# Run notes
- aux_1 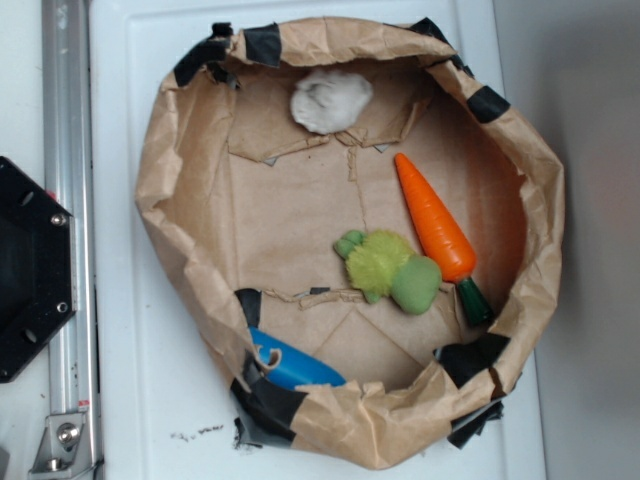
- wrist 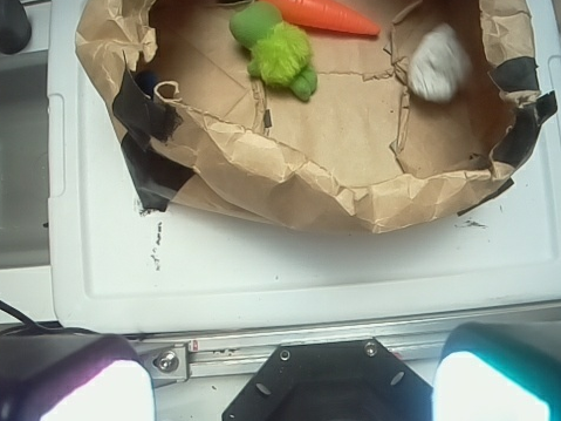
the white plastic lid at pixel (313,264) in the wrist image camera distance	29.1 cm
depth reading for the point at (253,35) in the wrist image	27.7 cm
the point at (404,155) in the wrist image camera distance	29.7 cm
